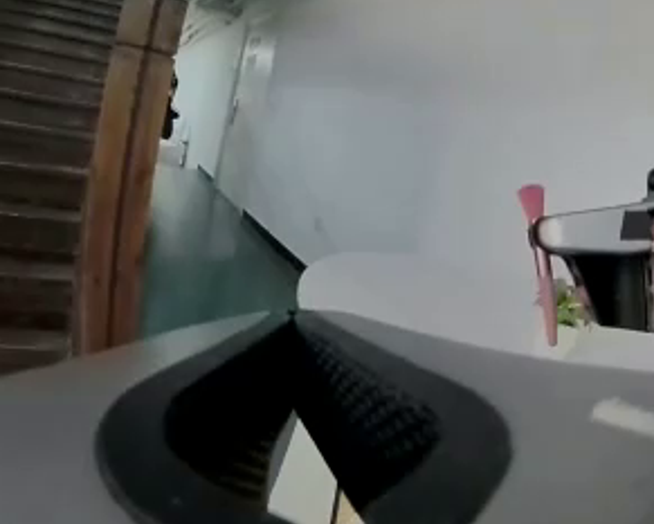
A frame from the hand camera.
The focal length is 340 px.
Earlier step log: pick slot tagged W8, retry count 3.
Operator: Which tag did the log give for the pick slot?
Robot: W8
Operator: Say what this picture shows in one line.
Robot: A wrist-camera view of a gripper over a white surface in a room with a pale wall and a greenish floor.
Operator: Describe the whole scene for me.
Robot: A dark gripper with textured inner pads fills the bottom of the view, over a white surface. Behind it are a pale wall and a greenish floor, with brown wood and dark slats on the left. On the right there's a pink object, a bit of green plant and a black and silver device.
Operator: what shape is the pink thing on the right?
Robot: It's long and thin, flaring out at the top end.
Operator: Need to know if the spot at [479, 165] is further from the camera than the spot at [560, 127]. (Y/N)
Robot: Y
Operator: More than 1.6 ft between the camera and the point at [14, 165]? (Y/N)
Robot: Y
